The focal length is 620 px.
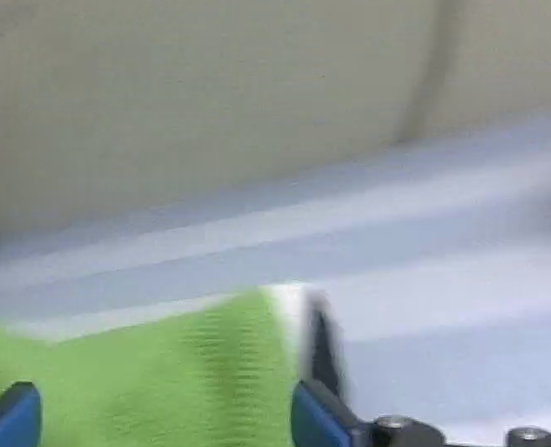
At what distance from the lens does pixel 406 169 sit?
0.447 m

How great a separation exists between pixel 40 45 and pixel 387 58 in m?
0.267

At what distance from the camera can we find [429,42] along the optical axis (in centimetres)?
39.9

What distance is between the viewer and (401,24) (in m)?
0.396

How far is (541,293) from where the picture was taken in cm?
32.5

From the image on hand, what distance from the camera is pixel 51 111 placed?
0.484 metres

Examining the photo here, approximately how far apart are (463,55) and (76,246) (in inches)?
14.59

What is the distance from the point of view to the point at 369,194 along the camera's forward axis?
0.461m

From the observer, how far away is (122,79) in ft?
1.507

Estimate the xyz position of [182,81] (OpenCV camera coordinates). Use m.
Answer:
(-0.068, -0.106, 0.451)

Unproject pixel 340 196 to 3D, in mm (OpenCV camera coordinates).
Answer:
(49, -21, 468)

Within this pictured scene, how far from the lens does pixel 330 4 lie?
0.398 m

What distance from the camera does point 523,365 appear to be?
283 millimetres

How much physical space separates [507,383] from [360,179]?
21.8 cm

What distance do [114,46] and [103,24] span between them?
1.9cm

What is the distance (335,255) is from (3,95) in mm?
306

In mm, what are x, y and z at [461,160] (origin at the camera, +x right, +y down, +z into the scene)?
(135, -46, 434)

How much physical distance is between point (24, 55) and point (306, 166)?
0.244 metres
